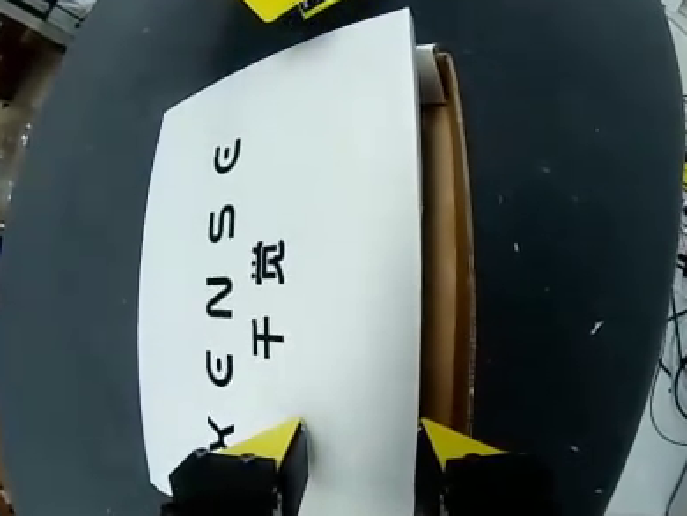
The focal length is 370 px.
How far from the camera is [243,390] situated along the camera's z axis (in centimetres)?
11.5

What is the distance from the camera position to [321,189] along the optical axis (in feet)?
0.36

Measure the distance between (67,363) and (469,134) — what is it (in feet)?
1.11

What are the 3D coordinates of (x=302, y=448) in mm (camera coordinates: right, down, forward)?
(-12, 53, 95)

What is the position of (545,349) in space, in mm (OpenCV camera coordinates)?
(81, 36, 130)

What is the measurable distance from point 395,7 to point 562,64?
0.321 ft

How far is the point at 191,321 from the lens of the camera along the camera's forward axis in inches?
5.24

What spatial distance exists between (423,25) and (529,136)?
86 mm

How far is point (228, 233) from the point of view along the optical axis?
127mm

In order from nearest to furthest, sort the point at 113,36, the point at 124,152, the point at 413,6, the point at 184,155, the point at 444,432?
the point at 444,432 → the point at 184,155 → the point at 413,6 → the point at 124,152 → the point at 113,36

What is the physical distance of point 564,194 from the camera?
13.6 centimetres

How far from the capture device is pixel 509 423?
0.13 meters

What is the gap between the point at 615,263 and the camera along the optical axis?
12.4 centimetres

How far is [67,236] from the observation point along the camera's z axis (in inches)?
10.44

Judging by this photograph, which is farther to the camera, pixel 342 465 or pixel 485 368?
pixel 485 368

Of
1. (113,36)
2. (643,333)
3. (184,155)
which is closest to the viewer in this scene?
(643,333)

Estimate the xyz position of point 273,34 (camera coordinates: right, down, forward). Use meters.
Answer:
(-0.046, -0.145, 0.206)

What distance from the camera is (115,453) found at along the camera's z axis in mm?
212

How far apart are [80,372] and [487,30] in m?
0.36

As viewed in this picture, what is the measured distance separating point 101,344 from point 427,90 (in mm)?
262

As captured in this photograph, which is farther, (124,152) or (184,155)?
(124,152)

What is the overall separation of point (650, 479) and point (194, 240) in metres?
1.00

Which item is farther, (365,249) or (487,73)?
(487,73)
